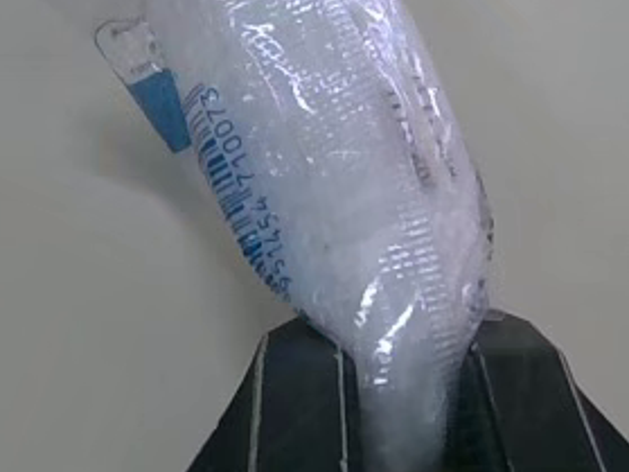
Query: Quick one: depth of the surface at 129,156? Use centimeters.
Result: about 11.4 centimeters
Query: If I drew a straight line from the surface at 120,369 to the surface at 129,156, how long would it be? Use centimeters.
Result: about 2.9 centimeters
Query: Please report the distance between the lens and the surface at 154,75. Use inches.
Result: about 4.3 inches
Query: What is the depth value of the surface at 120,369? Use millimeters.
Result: about 99 millimeters
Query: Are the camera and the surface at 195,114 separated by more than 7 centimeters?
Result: yes
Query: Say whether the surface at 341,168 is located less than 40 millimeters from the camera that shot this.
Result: no
